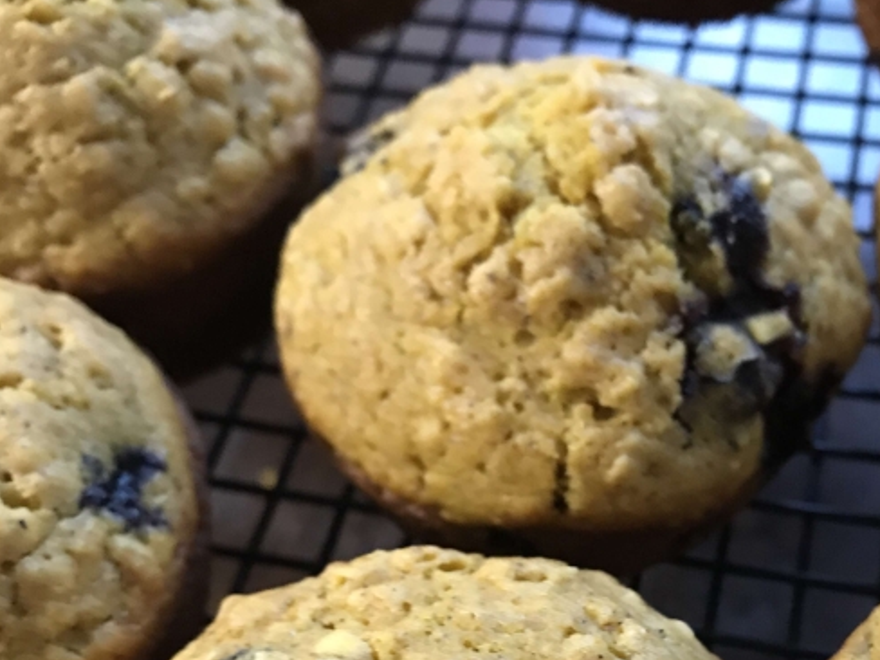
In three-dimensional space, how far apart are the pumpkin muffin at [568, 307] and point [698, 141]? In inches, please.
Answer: 1.1 in
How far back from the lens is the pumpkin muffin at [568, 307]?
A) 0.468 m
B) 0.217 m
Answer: B
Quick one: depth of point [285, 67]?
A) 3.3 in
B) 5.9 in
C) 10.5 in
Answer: C
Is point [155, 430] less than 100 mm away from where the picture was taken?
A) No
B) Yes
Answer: A
